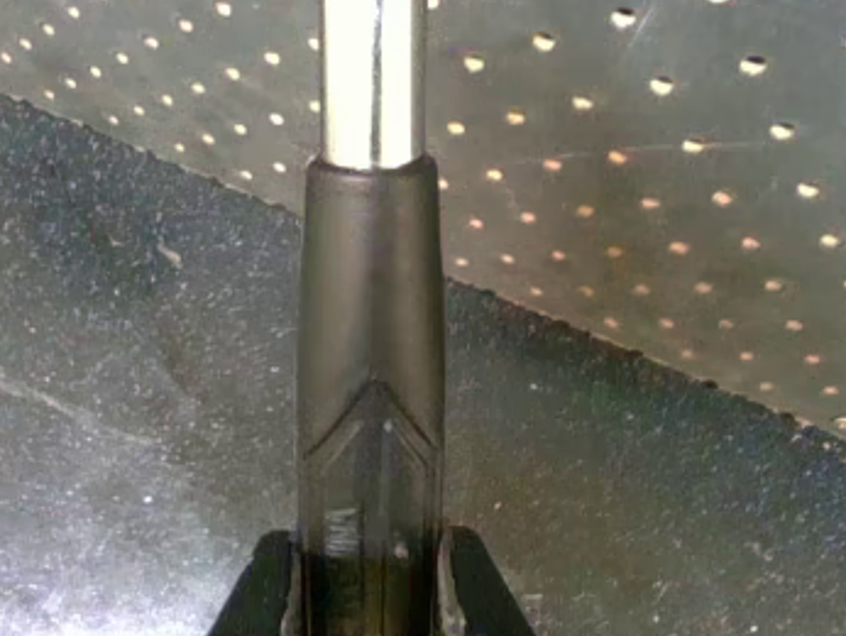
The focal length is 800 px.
Query: Is the gripper more to the left than the pegboard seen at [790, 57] is?
[1] Yes [2] No
Result: 1
Query: What's the depth to the pegboard?
[1] 7 centimeters [2] 3 centimeters [3] 14 centimeters
Result: 3
